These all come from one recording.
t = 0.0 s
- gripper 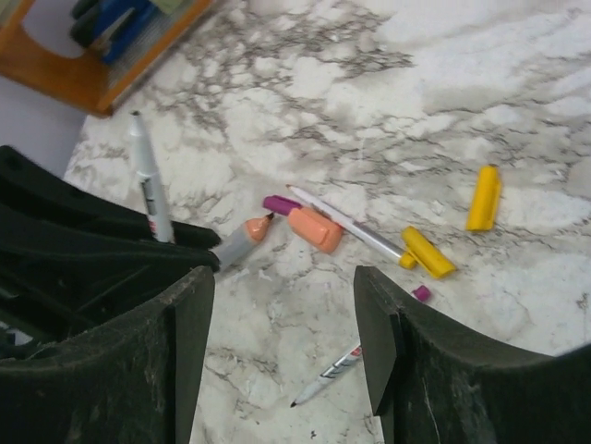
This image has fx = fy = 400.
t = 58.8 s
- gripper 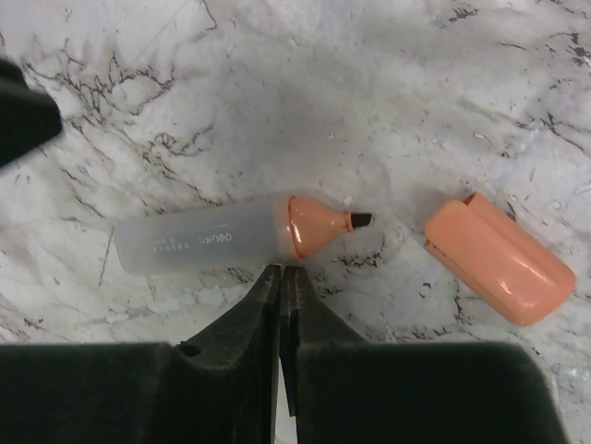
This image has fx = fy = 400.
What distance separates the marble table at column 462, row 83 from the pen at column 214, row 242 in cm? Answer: approx. 10.0 cm
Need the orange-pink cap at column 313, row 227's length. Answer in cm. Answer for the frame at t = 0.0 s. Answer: approx. 4.7 cm
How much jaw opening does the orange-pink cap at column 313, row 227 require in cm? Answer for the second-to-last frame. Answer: approx. 2.4 cm
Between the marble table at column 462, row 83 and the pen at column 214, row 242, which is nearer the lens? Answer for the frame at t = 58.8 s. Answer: the marble table
